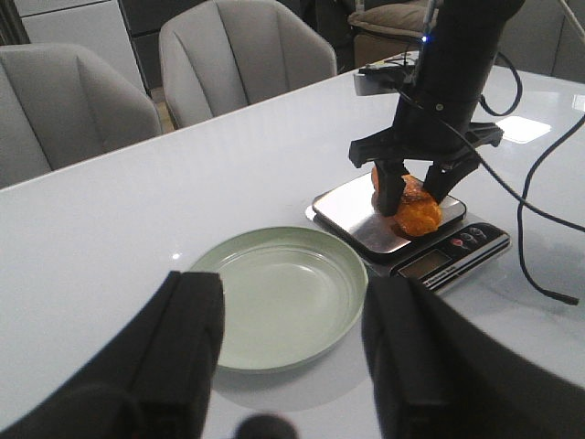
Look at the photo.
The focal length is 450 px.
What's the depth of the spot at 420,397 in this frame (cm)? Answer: 8 centimeters
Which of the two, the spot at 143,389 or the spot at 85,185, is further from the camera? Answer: the spot at 85,185
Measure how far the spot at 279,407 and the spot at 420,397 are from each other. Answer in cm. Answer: 33 centimeters
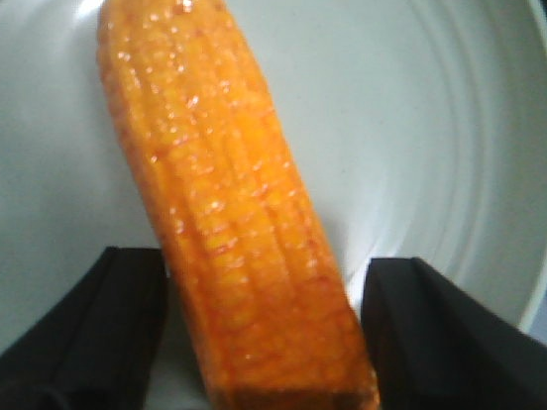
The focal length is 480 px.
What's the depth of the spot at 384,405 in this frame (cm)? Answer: 10 centimeters
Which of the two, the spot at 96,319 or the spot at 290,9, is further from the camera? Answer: the spot at 290,9
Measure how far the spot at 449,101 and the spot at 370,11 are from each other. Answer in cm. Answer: 4 centimeters
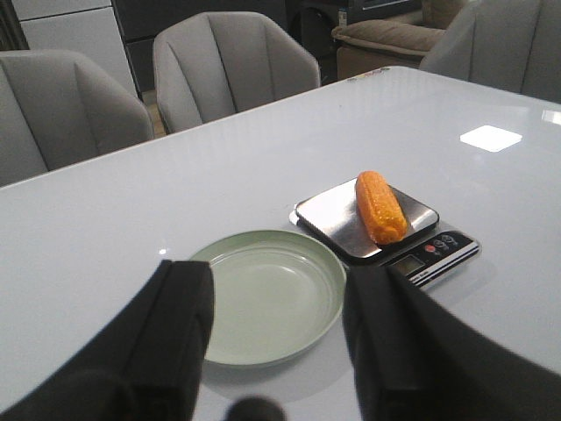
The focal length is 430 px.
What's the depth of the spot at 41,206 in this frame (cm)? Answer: 72 centimeters
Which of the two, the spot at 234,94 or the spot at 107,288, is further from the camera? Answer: the spot at 234,94
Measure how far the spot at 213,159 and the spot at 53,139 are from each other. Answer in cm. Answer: 52 centimeters
